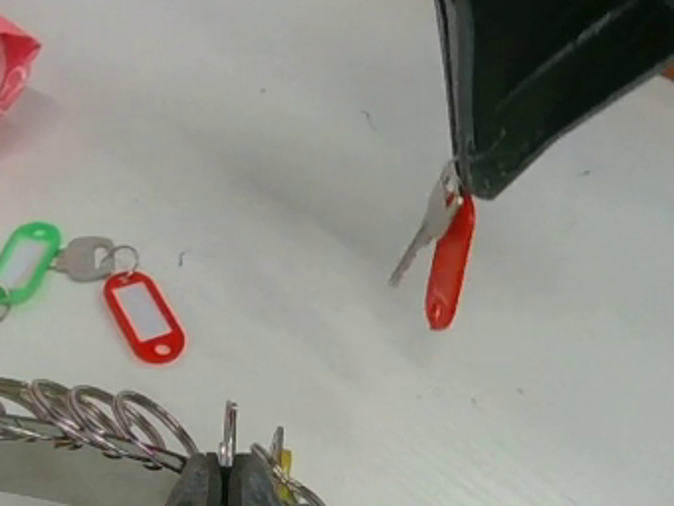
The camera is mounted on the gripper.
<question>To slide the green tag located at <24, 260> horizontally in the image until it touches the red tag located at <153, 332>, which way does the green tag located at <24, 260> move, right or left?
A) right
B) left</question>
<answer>A</answer>
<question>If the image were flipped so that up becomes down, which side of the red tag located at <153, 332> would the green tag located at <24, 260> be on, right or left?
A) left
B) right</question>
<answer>A</answer>
